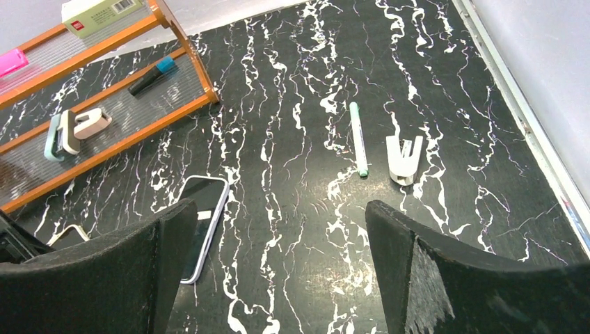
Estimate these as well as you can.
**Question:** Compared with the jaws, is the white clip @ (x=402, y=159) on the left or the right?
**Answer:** Right

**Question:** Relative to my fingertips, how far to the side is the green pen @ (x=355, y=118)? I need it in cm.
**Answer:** 9.9 cm to the right

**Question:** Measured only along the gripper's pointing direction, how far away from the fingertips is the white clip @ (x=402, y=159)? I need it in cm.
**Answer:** 16.5 cm

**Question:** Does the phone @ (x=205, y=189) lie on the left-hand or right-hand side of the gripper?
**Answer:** Left

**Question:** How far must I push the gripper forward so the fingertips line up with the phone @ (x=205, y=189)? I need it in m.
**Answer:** 0.183 m

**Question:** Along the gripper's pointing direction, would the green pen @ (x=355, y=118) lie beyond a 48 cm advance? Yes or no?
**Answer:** No

